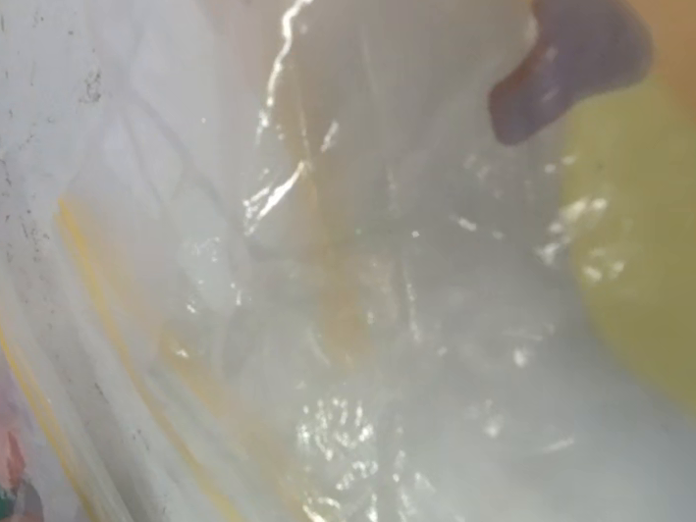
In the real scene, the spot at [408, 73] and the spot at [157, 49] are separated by 67 millimeters, point to point.
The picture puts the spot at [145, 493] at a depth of 190 millimeters.
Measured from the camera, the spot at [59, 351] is 197 millimeters away.
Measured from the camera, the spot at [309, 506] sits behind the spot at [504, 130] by 37 millimeters.
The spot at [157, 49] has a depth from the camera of 159 millimeters.
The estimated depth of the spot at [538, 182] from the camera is 126 millimeters.
